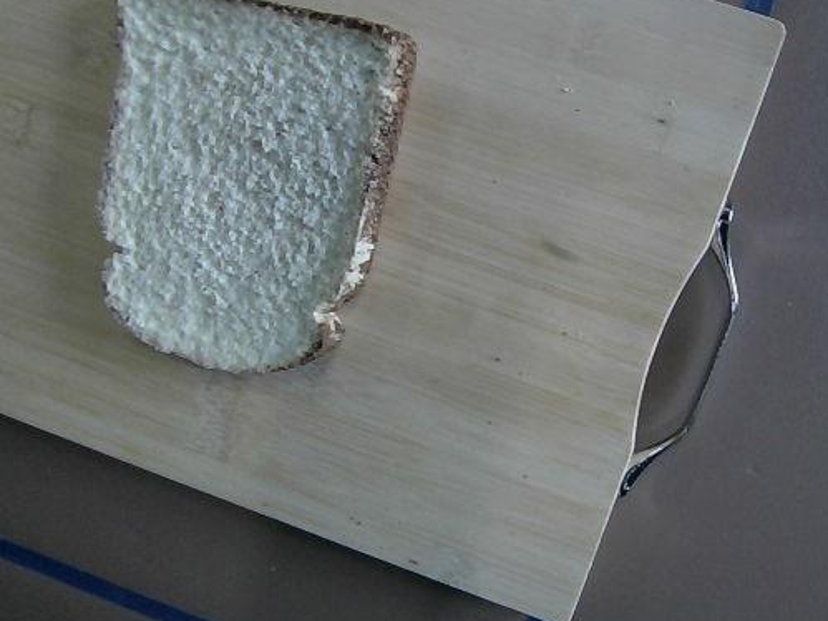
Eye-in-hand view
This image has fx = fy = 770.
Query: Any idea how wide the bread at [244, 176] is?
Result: Just about 113 millimeters.
